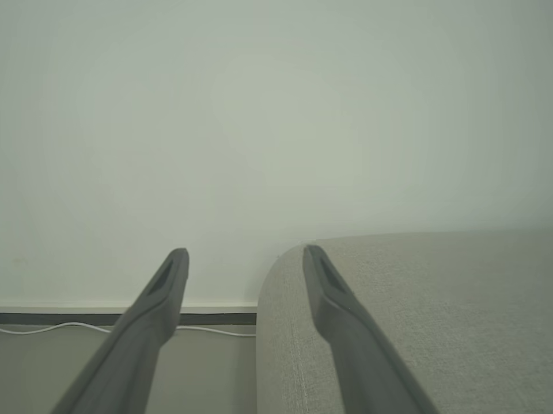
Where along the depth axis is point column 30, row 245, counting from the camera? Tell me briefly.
Its depth is about 57.0cm.
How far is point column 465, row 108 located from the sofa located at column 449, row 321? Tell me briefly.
The distance is about 39.0cm.
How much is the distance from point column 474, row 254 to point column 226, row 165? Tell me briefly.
My estimate is 39.8cm.
